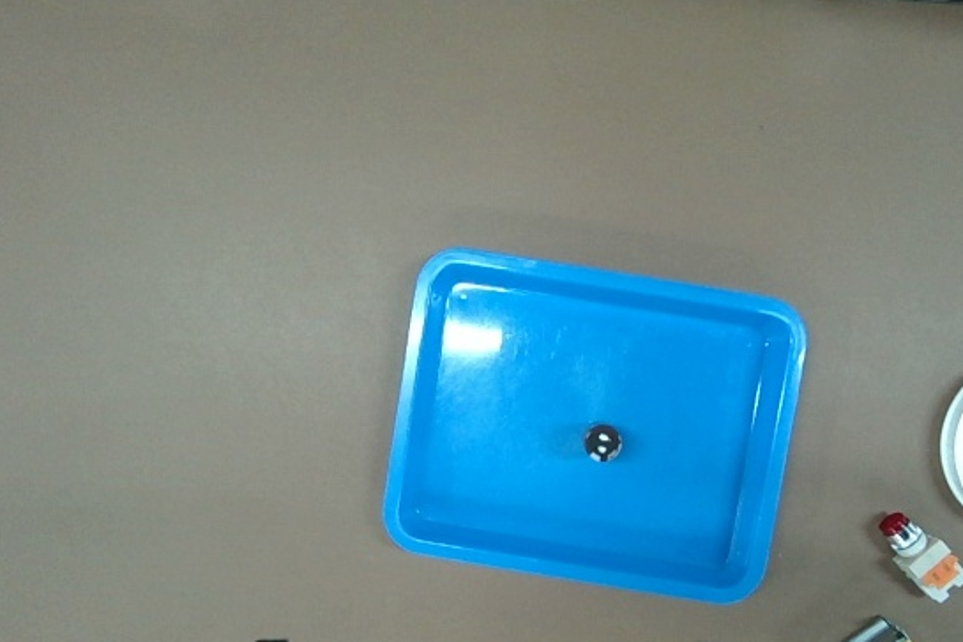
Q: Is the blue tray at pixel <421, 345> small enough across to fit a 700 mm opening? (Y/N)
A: Y
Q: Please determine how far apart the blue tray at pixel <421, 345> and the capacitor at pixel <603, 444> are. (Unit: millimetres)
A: 177 mm
